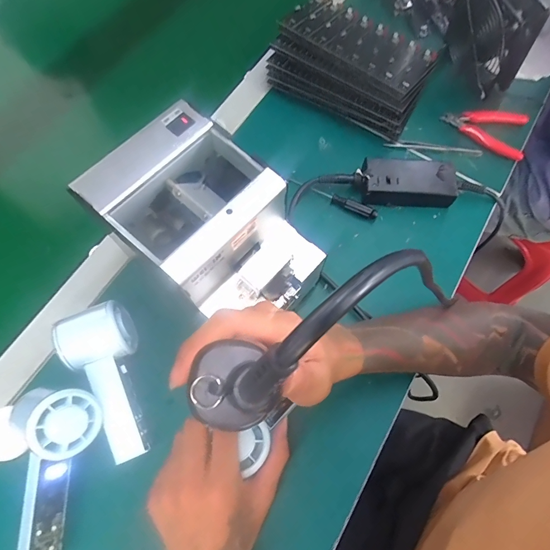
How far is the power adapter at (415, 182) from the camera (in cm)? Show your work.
Opposite edges: (361, 182), (458, 186)
Actual size parallel to the image plane ≈ 12.3 cm
Size in the image = sqrt((458 - 361)^2 + (186 - 182)^2) = 97 px
Focal length ≈ 370 px
Distance = focal length * actual size / size in the image = 370 * 12.3 / 97 = 46.9 cm
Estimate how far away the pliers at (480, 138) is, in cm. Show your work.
Opposite edges: (447, 114), (521, 126)
Actual size parallel to the image plane ≈ 10.4 cm
Size in the image = sqrt((521 - 447)^2 + (126 - 114)^2) = 75 px
Distance = focal length * actual size / size in the image = 370 * 10.4 / 75 = 51.3 cm
